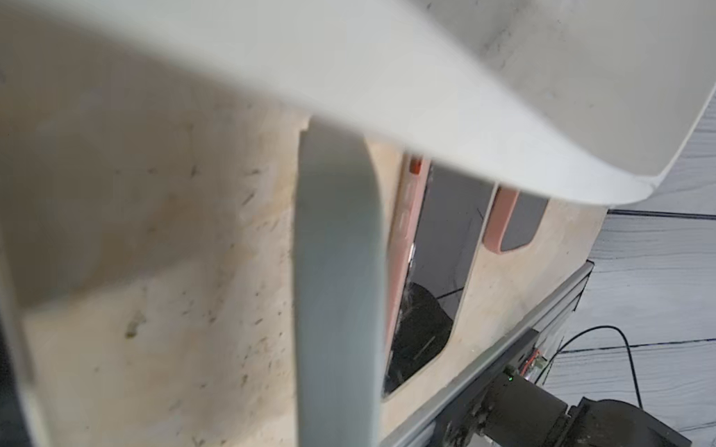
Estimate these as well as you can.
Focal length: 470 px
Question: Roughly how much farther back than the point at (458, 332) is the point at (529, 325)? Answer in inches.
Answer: 5.3 in

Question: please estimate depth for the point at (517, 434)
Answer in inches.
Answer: 16.4 in

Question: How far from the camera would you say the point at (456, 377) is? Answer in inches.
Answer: 14.2 in

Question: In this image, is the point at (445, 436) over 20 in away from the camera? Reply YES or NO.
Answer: NO

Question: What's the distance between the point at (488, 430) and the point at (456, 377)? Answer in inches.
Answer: 4.2 in

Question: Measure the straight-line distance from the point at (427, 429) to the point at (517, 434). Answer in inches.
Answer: 4.7 in

